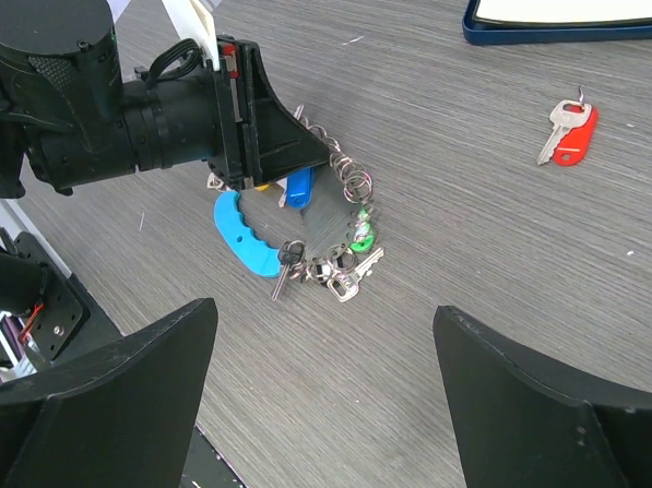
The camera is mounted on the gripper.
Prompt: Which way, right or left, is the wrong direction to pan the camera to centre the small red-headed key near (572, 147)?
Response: left

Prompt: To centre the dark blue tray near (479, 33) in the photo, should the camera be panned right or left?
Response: right

